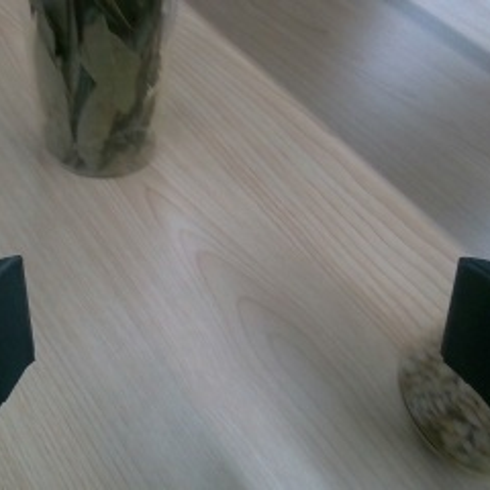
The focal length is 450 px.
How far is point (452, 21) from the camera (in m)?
0.41
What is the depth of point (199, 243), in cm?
22.4
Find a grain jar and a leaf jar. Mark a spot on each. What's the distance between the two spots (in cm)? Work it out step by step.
Grain jar: at (450, 409), depth ≈ 16.5 cm
Leaf jar: at (99, 84), depth ≈ 20.4 cm
Gap across the image ≈ 19.6 cm
Depth gap = 20.4 - 16.5 = 3.9 cm
Distance = √(gap across the image² + depth gap²) = √(19.6² + 3.9²) = 20.0 cm
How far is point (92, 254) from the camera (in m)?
0.21
